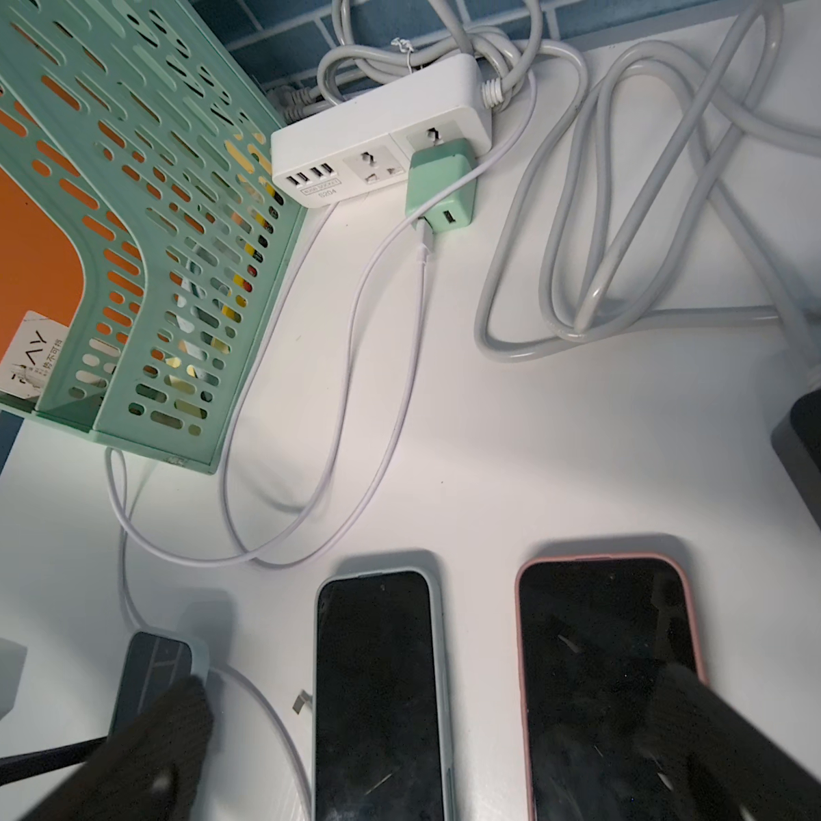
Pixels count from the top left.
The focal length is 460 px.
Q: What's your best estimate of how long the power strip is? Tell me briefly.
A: Taking its longest dimension, the power strip measures about 6.0 in.
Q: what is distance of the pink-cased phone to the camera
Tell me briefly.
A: Looking through the camera, the pink-cased phone is about 8.3 in away.
